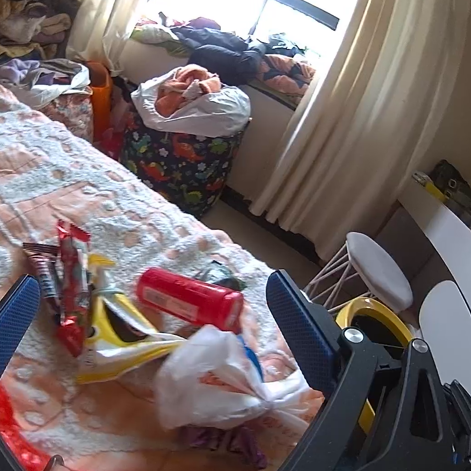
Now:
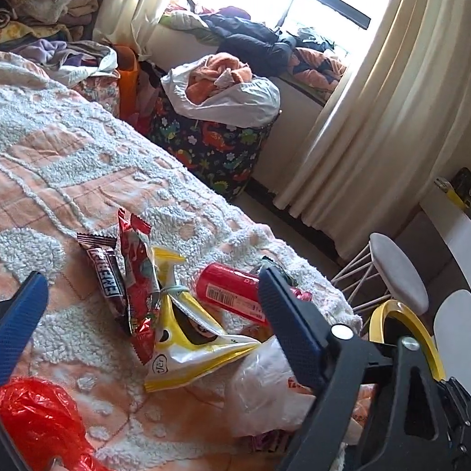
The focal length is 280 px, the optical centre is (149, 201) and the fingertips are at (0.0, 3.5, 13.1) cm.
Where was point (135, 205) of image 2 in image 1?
[80, 216]
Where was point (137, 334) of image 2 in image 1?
[66, 330]
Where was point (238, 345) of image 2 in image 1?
[163, 343]
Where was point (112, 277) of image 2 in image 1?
[50, 280]
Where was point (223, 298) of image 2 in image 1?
[158, 300]
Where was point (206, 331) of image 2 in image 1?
[136, 330]
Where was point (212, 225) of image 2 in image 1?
[157, 233]
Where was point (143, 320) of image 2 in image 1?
[70, 316]
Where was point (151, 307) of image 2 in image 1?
[77, 305]
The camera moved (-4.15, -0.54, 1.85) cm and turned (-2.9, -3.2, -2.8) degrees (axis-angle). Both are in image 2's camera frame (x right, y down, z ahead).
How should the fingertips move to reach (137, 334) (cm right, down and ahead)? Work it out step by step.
In image 1: (66, 330)
Lens distortion: too large to triangulate
Estimated depth ≈ 15.1 cm
Right of the camera ≈ -0.7 cm
Down from the camera ≈ 7.8 cm
Offset = (right, down, depth) - fingertips = (-0.7, 7.8, 15.1) - (0.0, 3.5, 13.1) = (-0.7, 4.3, 2.0) cm
Would closing now pinch that exact spot? no
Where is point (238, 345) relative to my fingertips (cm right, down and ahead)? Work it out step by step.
In image 1: (163, 343)
Lens distortion: too large to triangulate
Estimated depth ≈ 15.3 cm
Right of the camera ≈ 5.6 cm
Down from the camera ≈ 9.1 cm
Offset = (right, down, depth) - fingertips = (5.6, 9.1, 15.3) - (0.0, 3.5, 13.1) = (5.6, 5.6, 2.2) cm
Would closing now pinch that exact spot? no
